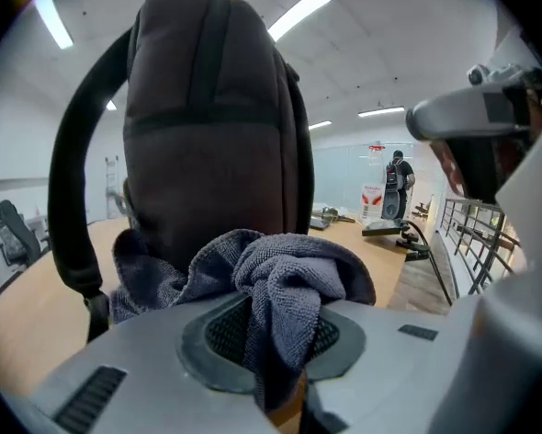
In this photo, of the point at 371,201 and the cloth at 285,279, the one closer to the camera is the cloth at 285,279.
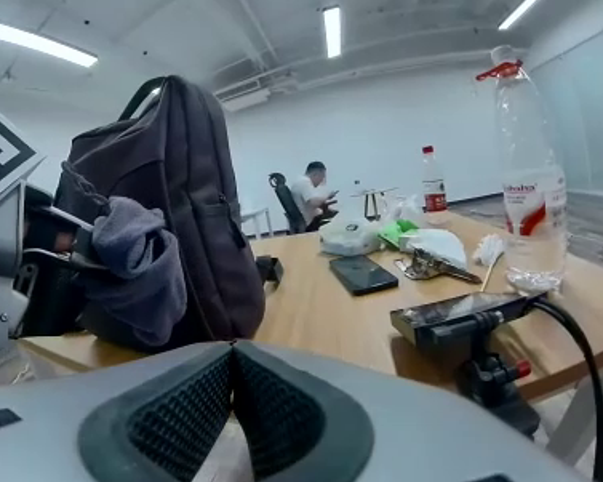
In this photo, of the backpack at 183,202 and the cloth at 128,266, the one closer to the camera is the cloth.
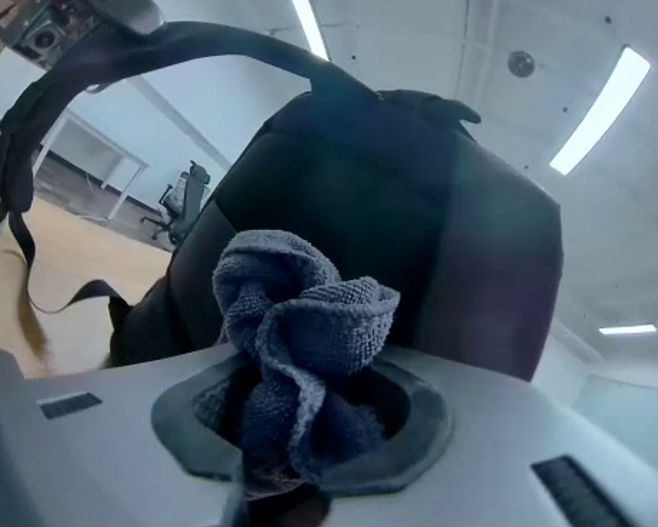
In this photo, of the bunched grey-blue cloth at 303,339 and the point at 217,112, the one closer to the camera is the bunched grey-blue cloth at 303,339.
